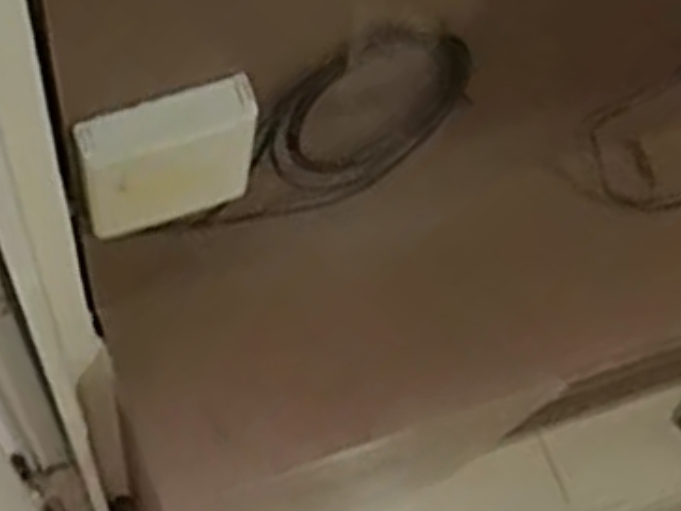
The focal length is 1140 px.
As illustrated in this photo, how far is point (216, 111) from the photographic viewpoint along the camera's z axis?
53.4 centimetres

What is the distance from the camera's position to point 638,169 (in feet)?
2.657

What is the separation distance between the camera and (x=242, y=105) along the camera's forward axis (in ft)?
1.760

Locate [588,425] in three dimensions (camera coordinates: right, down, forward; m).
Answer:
(0.272, 0.190, 1.288)

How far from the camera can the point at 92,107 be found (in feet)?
1.702

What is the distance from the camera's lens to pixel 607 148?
0.797 meters

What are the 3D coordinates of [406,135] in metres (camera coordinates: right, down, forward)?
(0.036, -0.066, 0.652)

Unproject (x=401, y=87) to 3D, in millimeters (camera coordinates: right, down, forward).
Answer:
(30, -86, 603)

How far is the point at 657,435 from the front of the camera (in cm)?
127.8

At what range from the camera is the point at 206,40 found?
0.515m

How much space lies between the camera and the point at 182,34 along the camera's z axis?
0.507m

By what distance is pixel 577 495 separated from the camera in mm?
1251
